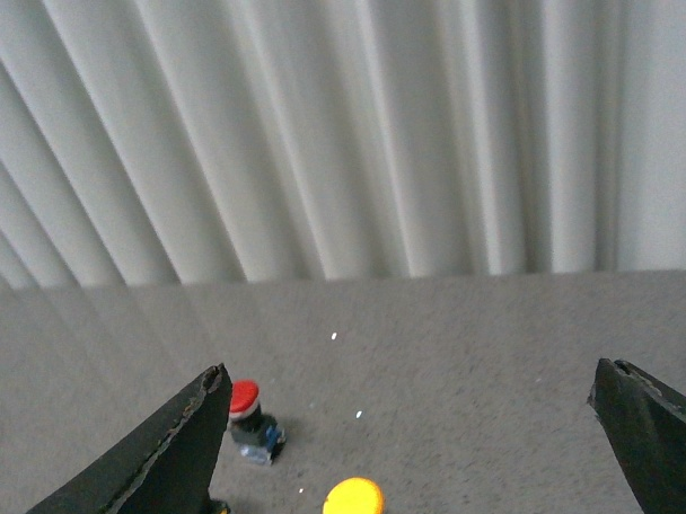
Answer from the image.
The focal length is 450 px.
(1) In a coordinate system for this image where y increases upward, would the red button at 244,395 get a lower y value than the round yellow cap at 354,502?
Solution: no
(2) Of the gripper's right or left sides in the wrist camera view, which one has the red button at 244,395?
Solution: left
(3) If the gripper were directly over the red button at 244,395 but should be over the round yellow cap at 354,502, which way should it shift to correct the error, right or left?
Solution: right
